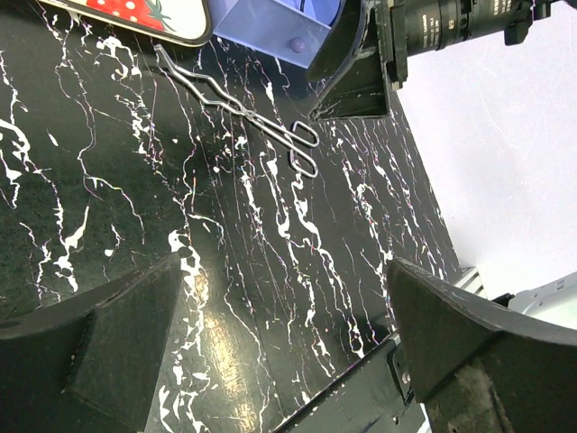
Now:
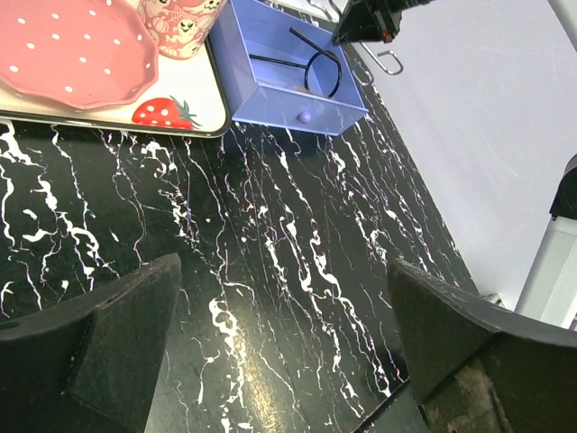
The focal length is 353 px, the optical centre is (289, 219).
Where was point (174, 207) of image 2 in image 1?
[134, 119]
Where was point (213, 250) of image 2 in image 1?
[178, 175]
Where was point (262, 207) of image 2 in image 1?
[241, 138]
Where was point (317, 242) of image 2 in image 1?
[300, 186]
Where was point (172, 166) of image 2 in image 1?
[136, 71]
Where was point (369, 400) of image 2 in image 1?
[341, 360]
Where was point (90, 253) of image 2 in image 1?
[17, 153]
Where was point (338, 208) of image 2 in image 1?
[325, 154]
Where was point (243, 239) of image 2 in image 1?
[216, 169]
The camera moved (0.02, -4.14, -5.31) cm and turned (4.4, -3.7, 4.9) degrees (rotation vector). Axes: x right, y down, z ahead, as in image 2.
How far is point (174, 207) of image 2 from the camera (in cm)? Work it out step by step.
In image 1: (134, 119)
Lens distortion: small
Without the rotation = (134, 119) rotated by (-4.4, 3.7, -4.9) degrees = (156, 162)
Parallax in y = 162 − 207 = -45 px
Pixels from centre = 162 − 219 = -57 px
Depth = (focal length × move down − pixels from centre × move ahead) / parallax = (353 × (-4.14) − (-57) × (-5.31)) / (-45) = (-1461.42 − 302.67) / (-45) = -1764.09 / (-45) = 39.2 cm
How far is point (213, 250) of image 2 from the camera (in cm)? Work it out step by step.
In image 1: (178, 175)
Lens distortion: small
Without the rotation = (178, 175) rotated by (-4.4, 3.7, -4.9) degrees = (201, 211)
Parallax in y = 211 − 250 = -39 px
Pixels from centre = 211 − 219 = -8 px
Depth = (focal length × move down − pixels from centre × move ahead) / parallax = (353 × (-4.14) − (-8) × (-5.31)) / (-39) = (-1461.42 − 42.48) / (-39) = -1503.9 / (-39) = 38.6 cm
